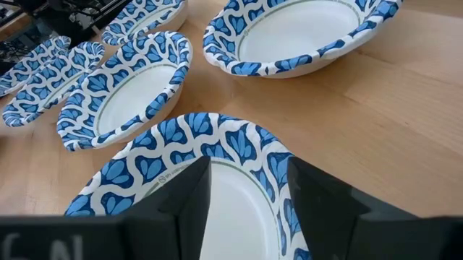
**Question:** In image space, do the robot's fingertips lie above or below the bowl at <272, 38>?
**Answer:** The robot's fingertips appear below the bowl at <272, 38> in the frame.

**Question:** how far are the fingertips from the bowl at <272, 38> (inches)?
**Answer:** Distance is 8.4 inches.

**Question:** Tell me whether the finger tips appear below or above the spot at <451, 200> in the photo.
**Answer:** The finger tips appear above the spot at <451, 200> in the photo.

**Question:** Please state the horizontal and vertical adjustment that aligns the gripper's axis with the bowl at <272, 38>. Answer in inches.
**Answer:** Move the gripper 1.4 inches to the right and 2.4 inches up.

